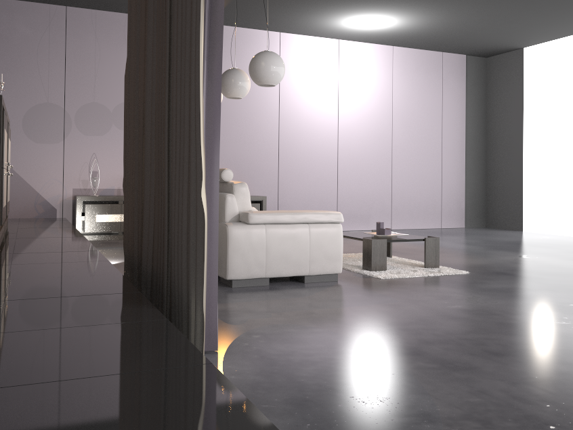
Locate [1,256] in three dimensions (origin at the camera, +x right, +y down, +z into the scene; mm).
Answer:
(-1674, 240, 3566)

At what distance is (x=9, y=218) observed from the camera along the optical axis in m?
7.54

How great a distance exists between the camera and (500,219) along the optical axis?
10.2 meters

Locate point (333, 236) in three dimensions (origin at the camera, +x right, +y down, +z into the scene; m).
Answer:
(0.36, 0.16, 4.57)

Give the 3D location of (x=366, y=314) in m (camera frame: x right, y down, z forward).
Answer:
(0.46, 0.57, 3.49)

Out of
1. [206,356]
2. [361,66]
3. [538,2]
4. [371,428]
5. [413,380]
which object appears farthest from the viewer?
[361,66]

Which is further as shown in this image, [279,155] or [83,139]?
[279,155]

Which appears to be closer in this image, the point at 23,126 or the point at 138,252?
the point at 138,252

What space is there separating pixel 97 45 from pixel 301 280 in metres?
4.96

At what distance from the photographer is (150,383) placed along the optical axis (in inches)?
54.2

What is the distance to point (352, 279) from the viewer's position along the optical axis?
474 centimetres

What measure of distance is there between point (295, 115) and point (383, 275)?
4.65 meters

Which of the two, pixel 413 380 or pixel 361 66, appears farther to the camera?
pixel 361 66

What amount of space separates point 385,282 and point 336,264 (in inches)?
15.8

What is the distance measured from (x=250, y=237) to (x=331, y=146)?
17.0 ft

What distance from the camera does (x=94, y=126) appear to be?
7866mm

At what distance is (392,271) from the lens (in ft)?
16.6

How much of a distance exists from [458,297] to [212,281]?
80.1 inches

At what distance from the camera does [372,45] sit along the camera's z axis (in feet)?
31.0

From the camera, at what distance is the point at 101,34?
25.7ft

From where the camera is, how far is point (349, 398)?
215cm

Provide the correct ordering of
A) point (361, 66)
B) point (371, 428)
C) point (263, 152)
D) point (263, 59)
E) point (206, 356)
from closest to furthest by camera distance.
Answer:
point (371, 428), point (206, 356), point (263, 59), point (263, 152), point (361, 66)

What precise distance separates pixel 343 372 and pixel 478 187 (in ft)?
28.5
